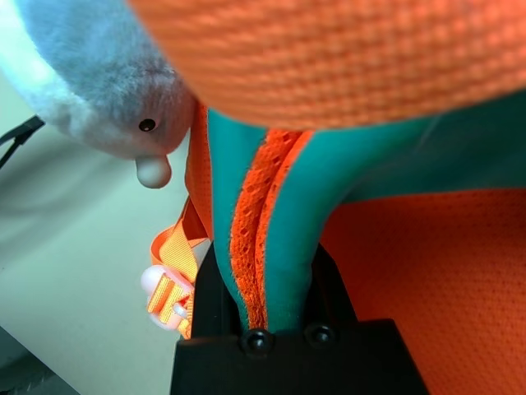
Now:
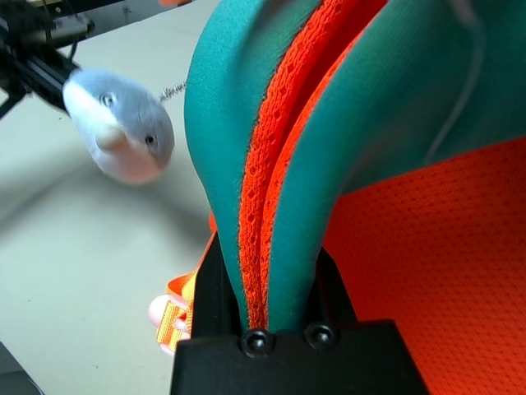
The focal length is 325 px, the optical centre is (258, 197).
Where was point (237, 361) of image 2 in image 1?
on the gripper
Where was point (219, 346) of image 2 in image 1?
on the gripper
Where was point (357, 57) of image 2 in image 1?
moved
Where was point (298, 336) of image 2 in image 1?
on the gripper
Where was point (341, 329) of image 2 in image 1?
on the gripper
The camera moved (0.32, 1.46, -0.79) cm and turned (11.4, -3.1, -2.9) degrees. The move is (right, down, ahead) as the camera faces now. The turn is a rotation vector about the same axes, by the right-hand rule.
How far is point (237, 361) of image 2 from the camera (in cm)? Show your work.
Same point in image 1: it moves with the camera, so can't triangulate
Depth ≈ 6.7 cm
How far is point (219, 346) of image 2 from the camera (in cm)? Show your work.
Same point in image 1: it moves with the camera, so can't triangulate
Depth ≈ 6.9 cm
